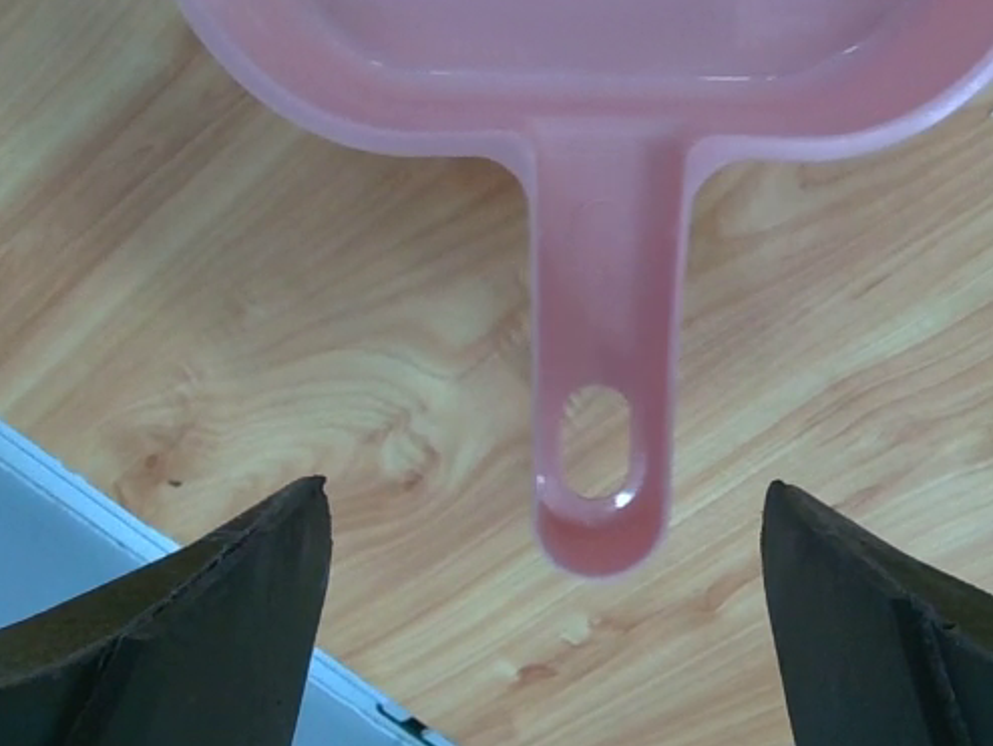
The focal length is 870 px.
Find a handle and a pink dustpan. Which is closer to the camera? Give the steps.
Handle: pixel (612, 196), depth ≈ 14.1 cm
Pink dustpan: pixel (612, 49), depth ≈ 16.2 cm
Depths: 14.1 < 16.2
Answer: handle
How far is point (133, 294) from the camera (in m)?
0.188
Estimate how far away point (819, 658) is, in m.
0.118
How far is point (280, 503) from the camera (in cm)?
12.9
